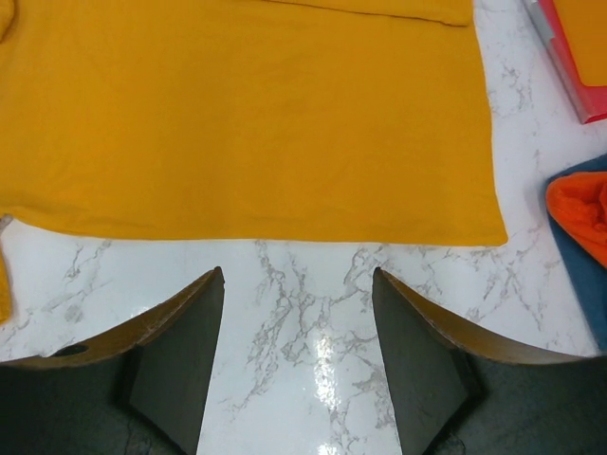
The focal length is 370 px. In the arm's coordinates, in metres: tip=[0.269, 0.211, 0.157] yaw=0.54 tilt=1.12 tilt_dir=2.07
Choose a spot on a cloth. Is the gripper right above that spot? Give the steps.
Cloth: at (319, 120)
Going straight down, the gripper lands at: (284, 302)
Offset right in the image ≈ 0.030 m
Offset up in the image ≈ 0.156 m
Image right, in the arm's axes = (cos(yaw), sin(yaw)) = (cos(0.54), sin(0.54)) = (0.858, 0.514)
Image up, in the arm's axes = (-sin(yaw), cos(yaw)) = (-0.514, 0.858)
Move = offset right · image right + offset up · image up = 0.030 · (0.858, 0.514) + 0.156 · (-0.514, 0.858) = (-0.054, 0.149) m
Target = tip + move = (0.269, 0.211) + (-0.054, 0.149) = (0.215, 0.360) m
Length of the move = √((-0.054)² + 0.149²) = 0.158 m
Lined up (within 0.02 m)? 0.158 ≥ 0.02, so no
